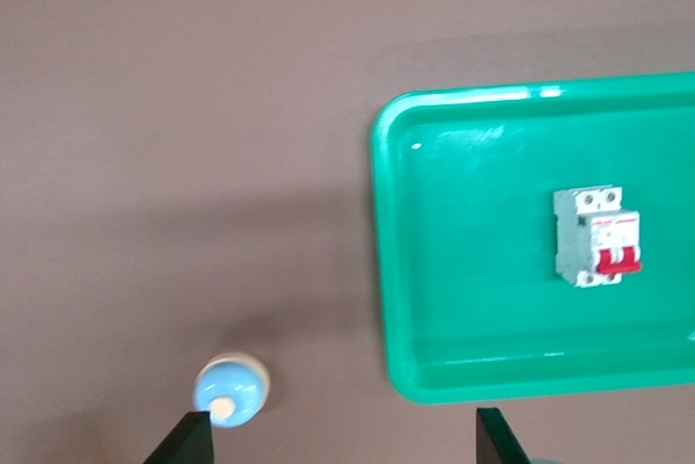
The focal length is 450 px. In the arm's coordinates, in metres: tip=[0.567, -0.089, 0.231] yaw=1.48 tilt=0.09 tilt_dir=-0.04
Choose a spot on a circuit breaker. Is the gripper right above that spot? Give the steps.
Circuit breaker: pixel (598, 252)
Spot straight below the gripper: (357, 267)
Error right in the image ≈ 0.181 m
Error up in the image ≈ 0.024 m
Image right, in the arm's axes = (cos(yaw), sin(yaw)) = (cos(1.48), sin(1.48)) = (0.091, 0.996)
Image up, in the arm's axes = (-sin(yaw), cos(yaw)) = (-0.996, 0.091)
Move = error right × image right + error up × image up = 0.181 × (0.091, 0.996) + 0.024 × (-0.996, 0.091) = (-0.007, 0.182) m
Goal = tip + move = (0.567, -0.089) + (-0.007, 0.182) = (0.560, 0.093) m
Length of the move = √((-0.007)² + 0.182²) = 0.182 m
Lined up (within 0.02 m)? 0.182 ≥ 0.02, so no
